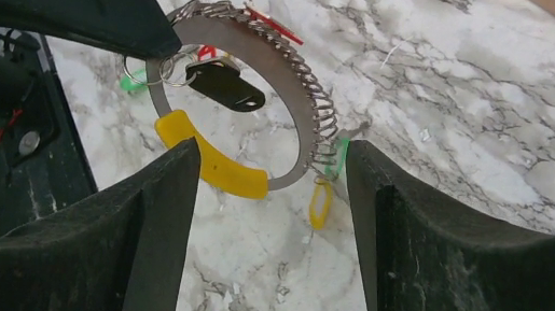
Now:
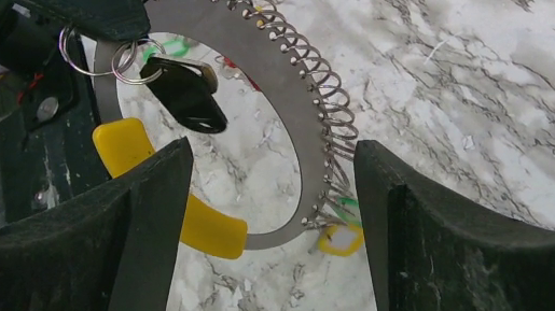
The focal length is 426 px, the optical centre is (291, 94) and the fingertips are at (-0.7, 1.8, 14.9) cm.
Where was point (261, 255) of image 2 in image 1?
[247, 258]
